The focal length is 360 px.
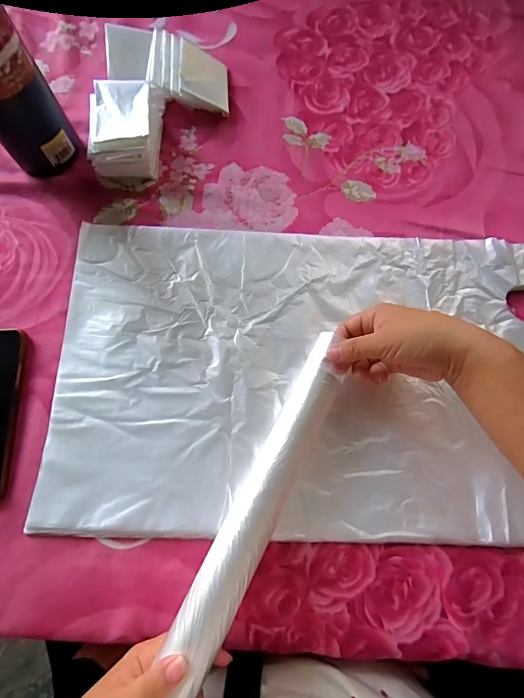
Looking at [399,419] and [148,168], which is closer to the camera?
[399,419]

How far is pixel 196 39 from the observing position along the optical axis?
1.596 ft

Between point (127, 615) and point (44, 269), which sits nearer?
point (127, 615)

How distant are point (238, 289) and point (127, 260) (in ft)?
0.412

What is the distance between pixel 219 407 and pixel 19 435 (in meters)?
0.191

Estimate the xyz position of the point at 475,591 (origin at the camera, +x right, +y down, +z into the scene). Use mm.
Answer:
(186, 211, 315)

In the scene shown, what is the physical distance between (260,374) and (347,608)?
0.218m

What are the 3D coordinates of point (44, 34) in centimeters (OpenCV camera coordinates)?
(-29.2, -42.4, 48.8)

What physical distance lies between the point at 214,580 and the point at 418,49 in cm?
66.8

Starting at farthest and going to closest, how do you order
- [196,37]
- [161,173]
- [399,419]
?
[196,37] > [161,173] > [399,419]

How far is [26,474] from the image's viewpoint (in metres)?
0.334

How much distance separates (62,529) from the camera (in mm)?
321

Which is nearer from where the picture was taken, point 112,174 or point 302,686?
point 302,686

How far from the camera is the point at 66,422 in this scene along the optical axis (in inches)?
13.56

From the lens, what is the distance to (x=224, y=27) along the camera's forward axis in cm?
49.1

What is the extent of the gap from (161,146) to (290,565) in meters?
0.474

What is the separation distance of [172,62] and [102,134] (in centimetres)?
12.9

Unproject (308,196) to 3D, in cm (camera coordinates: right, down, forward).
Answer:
(5.4, -17.9, 42.5)

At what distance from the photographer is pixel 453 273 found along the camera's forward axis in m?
0.394

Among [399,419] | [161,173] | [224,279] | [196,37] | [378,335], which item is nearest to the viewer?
[378,335]

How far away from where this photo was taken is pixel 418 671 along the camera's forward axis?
0.353 meters

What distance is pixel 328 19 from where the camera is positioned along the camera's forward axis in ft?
1.641

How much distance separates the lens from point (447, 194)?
43.0cm
